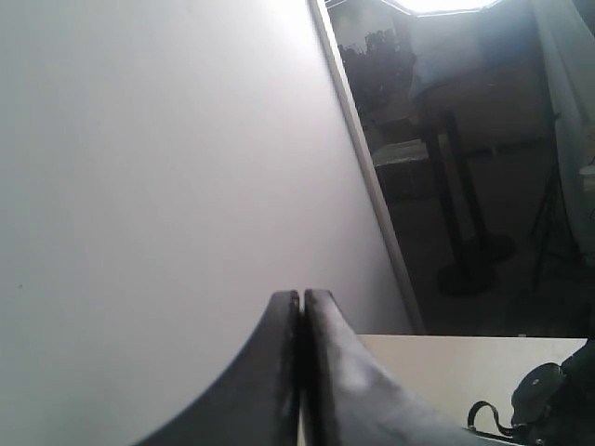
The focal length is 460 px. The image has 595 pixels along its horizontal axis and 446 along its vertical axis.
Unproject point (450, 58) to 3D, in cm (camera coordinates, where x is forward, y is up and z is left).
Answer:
(247.2, 77.4, -83.0)

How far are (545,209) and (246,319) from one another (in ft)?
6.59

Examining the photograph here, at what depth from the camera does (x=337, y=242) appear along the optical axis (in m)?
1.32

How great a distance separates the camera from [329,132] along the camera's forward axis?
137.8 centimetres

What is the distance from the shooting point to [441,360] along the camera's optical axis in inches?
37.87

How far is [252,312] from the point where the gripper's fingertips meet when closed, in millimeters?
873

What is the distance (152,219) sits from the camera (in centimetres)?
77.2

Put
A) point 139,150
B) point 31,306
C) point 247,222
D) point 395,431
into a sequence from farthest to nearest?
point 247,222 → point 139,150 → point 31,306 → point 395,431

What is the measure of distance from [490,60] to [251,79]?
1779 mm

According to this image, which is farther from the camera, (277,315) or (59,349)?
(59,349)

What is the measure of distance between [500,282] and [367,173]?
1.26 m

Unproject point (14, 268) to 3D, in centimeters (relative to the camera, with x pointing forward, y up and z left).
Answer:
(57.9, -8.4, 35.2)

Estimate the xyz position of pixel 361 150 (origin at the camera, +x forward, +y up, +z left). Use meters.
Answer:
(1.528, 0.171, -0.219)

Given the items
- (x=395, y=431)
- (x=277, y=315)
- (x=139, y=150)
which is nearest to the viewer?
(x=395, y=431)

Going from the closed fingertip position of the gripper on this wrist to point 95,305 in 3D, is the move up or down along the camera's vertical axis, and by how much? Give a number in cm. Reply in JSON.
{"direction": "down", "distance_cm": 11.6}

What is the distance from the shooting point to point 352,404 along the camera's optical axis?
0.07 meters

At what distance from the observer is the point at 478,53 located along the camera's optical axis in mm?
2395

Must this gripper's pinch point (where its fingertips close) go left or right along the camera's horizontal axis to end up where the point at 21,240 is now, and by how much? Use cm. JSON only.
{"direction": "left", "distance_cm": 35.2}

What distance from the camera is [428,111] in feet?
8.40

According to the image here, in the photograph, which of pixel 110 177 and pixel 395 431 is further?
pixel 110 177

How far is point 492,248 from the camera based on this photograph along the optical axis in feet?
8.79

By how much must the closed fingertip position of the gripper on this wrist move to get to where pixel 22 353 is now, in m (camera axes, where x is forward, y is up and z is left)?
(0.454, -0.156, 0.340)

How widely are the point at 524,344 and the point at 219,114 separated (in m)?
0.78

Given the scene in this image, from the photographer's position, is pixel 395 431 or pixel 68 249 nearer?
pixel 395 431

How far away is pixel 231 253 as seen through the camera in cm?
92.9

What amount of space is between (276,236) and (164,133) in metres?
0.38

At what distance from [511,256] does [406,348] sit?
1.79 metres
